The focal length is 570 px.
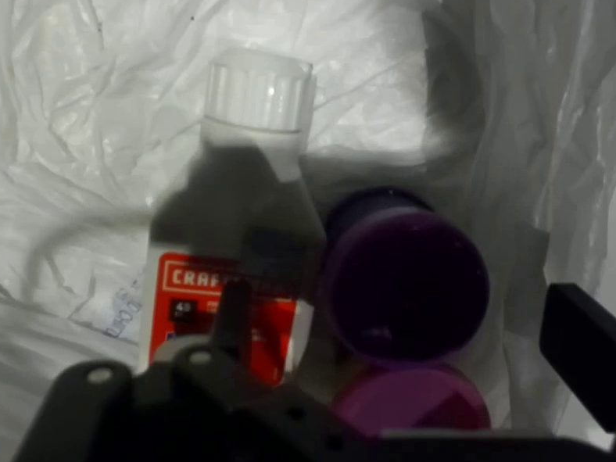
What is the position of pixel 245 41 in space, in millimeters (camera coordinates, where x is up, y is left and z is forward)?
(62, 21, 187)

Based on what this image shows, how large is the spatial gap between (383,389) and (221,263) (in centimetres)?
6.8

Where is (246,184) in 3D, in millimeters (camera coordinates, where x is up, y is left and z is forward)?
(16, 21, 199)

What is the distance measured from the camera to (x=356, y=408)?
0.180m

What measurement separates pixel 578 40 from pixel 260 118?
9.7cm

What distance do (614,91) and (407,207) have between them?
0.064m

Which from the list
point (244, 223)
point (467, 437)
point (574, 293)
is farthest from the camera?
point (244, 223)

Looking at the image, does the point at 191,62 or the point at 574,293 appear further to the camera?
the point at 191,62

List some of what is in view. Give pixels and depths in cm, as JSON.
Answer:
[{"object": "white Craft-something bottle", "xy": [246, 206], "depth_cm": 20.0}, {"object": "pink-lidded tub", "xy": [415, 397], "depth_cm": 18.1}, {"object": "purple tub", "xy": [406, 276], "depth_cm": 17.3}]

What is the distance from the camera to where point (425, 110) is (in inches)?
7.81

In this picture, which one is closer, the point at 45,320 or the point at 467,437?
the point at 467,437

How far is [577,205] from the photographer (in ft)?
0.555

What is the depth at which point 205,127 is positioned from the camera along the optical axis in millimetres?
196

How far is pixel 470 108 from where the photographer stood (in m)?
0.198

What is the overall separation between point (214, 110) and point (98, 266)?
0.238ft

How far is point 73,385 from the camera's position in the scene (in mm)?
105

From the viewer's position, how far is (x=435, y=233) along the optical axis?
0.170m

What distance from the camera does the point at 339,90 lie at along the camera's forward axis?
19.5 centimetres
